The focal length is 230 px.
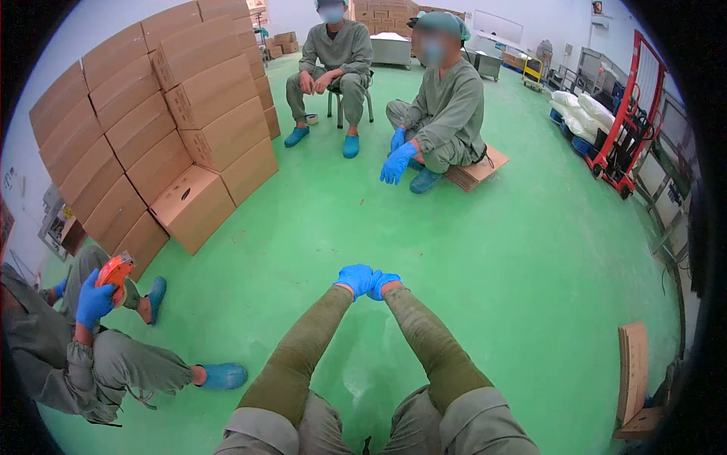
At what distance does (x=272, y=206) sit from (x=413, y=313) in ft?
3.21

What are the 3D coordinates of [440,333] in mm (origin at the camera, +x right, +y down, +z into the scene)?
(148, 158, 341)

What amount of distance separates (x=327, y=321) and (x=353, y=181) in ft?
3.25

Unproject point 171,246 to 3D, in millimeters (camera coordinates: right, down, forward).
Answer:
(-1003, 49, 1028)

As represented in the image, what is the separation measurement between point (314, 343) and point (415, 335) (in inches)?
6.90

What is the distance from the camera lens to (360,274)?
58.8cm

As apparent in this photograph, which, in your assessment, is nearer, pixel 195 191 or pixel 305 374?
pixel 305 374

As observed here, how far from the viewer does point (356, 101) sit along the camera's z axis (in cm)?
117.1

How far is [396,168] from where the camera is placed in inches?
34.04

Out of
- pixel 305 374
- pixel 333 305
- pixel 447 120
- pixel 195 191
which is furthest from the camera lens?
pixel 195 191

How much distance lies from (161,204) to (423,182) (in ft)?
4.54

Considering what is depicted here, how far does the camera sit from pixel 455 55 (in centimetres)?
71.6

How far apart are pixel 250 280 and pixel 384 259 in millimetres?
587

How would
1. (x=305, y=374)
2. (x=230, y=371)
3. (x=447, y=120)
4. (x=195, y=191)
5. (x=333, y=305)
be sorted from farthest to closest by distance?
(x=195, y=191) > (x=447, y=120) > (x=230, y=371) > (x=333, y=305) > (x=305, y=374)

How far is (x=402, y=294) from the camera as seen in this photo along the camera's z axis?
1.602 feet

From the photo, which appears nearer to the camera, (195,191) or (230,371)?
(230,371)

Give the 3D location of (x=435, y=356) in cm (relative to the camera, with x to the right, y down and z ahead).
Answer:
(13.7, 19.1, 32.1)

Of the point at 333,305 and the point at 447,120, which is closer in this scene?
the point at 333,305

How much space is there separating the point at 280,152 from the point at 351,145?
51.2cm

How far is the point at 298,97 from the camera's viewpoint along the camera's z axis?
1.31m

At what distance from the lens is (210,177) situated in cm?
96.6

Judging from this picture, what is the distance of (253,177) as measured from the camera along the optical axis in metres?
1.19

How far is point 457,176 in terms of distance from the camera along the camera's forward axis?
3.757ft
